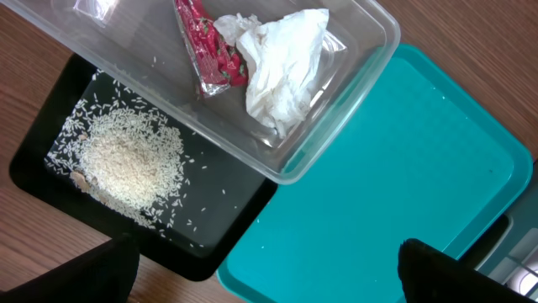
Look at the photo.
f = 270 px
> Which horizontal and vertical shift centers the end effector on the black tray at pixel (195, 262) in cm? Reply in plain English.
Getting the TCP in line with the black tray takes 10.6 cm to the left and 23.9 cm down.
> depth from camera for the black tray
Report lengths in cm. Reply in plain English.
Relative to the camera, the black tray sits at a depth of 38.9 cm.
